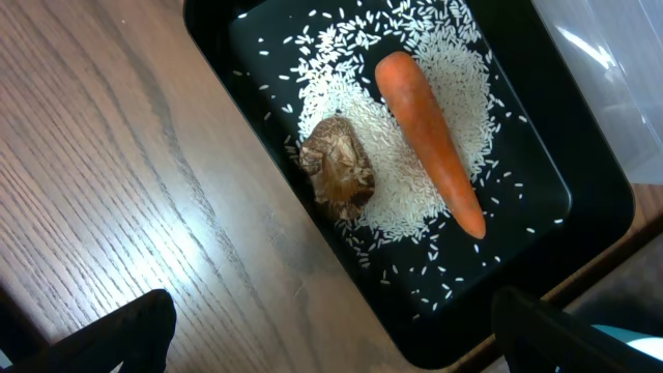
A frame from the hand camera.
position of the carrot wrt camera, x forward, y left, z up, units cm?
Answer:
20.8, -4.1, 6.5
